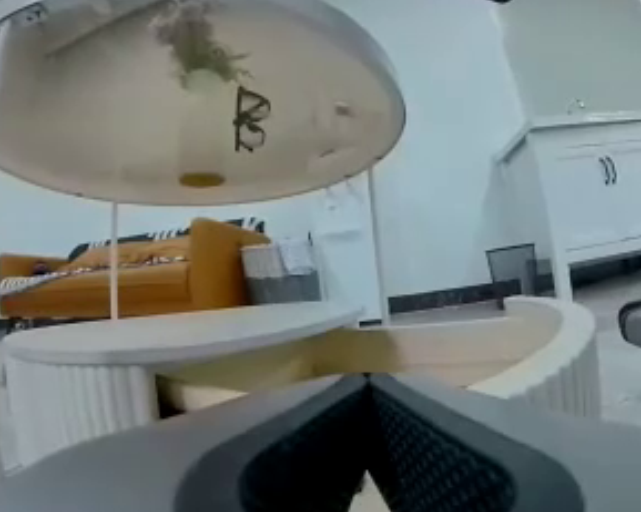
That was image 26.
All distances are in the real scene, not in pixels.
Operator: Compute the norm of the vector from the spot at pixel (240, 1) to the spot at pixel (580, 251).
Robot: ~152.3 centimeters
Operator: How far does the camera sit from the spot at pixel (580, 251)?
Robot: ~118.1 centimeters
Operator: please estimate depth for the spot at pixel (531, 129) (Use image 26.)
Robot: ~121.9 centimeters
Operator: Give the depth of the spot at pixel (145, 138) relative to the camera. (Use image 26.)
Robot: ~41.5 centimeters
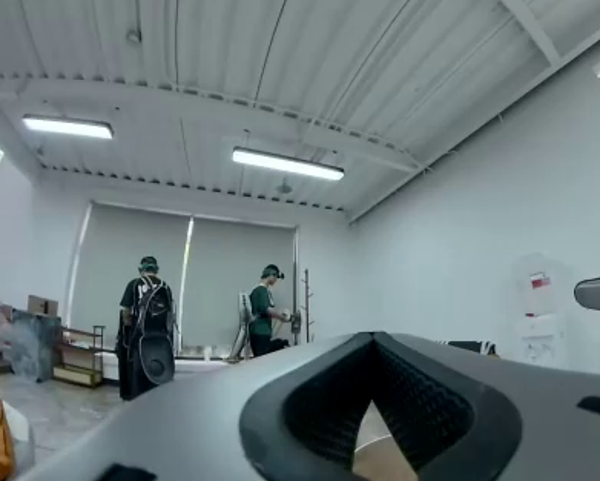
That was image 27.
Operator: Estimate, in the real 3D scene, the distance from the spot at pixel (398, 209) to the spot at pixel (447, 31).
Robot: ~239.6 centimeters
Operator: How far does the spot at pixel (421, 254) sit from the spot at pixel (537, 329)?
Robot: ~169.8 centimeters
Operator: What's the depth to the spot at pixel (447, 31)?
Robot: ~111.6 centimeters
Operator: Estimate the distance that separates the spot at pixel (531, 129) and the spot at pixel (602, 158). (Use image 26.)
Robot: ~36.9 centimeters
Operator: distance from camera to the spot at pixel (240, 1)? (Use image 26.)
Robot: ~19.0 centimeters
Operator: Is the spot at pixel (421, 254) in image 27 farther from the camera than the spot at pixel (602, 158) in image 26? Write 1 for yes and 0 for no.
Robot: 1
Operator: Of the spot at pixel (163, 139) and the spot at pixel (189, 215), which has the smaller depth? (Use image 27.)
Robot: the spot at pixel (163, 139)
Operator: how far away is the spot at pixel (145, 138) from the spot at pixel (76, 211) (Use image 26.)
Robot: ~272.0 centimeters
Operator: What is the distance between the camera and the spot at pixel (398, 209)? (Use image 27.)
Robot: ~317.2 centimeters
